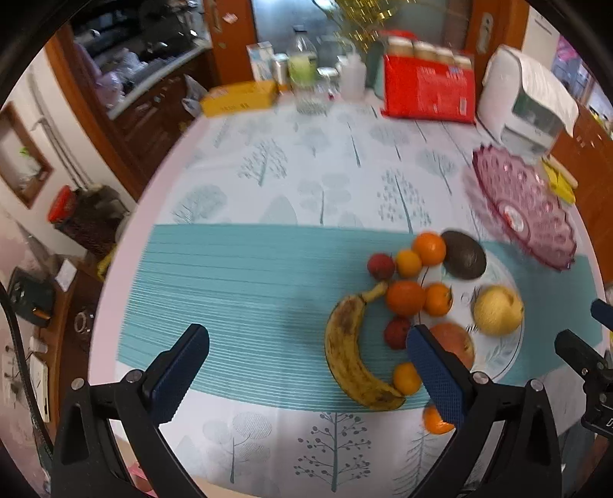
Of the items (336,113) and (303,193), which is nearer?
(303,193)

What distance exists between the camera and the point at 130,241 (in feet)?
1.073

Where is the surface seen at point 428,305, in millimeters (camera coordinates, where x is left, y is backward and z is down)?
(-139, -237, 52)

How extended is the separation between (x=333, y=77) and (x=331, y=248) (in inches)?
18.84

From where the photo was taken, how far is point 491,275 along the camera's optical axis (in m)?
0.268

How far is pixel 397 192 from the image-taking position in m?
0.340

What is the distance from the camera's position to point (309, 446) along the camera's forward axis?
19.4 cm

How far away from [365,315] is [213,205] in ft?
0.898

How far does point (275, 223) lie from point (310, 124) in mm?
266

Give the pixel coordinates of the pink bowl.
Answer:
(525, 211)

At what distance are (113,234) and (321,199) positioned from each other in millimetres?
1345

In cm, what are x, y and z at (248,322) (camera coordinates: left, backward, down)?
(6.6, -26.1, 7.3)

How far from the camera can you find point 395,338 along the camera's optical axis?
22.2 cm

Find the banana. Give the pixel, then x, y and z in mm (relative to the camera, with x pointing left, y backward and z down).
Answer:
[350,353], at (-44, -214, 91)

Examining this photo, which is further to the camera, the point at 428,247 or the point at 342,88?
the point at 342,88

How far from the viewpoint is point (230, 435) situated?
0.656 feet

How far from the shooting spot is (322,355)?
241 millimetres

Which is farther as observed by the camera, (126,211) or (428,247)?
(126,211)

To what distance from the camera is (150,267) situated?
0.302 meters
